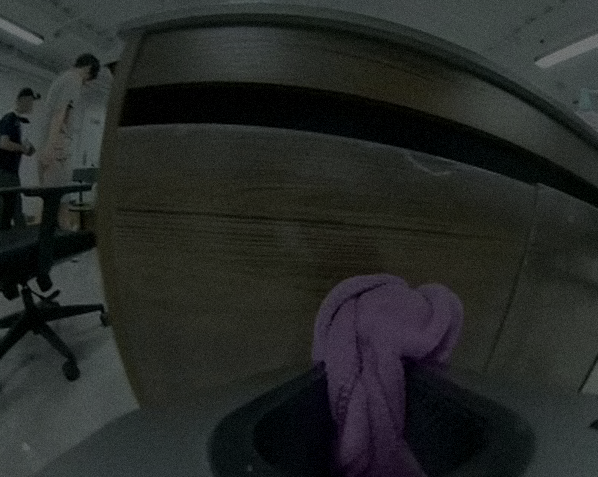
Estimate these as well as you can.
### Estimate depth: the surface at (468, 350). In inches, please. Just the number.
6.8

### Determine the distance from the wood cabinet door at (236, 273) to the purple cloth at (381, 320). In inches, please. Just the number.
4.4

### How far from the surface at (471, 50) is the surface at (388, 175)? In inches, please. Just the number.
5.3

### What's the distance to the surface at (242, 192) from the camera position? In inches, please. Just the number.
6.2

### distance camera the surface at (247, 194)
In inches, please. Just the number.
6.2

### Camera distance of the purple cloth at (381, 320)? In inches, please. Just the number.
3.3

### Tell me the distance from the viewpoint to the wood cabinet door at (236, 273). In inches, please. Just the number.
6.5

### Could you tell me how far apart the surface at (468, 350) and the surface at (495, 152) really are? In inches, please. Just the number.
7.8

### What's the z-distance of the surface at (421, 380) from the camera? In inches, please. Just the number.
2.5

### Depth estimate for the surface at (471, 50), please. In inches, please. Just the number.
4.7

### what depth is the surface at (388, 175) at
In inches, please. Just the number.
5.9

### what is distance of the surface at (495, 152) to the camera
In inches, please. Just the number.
5.5

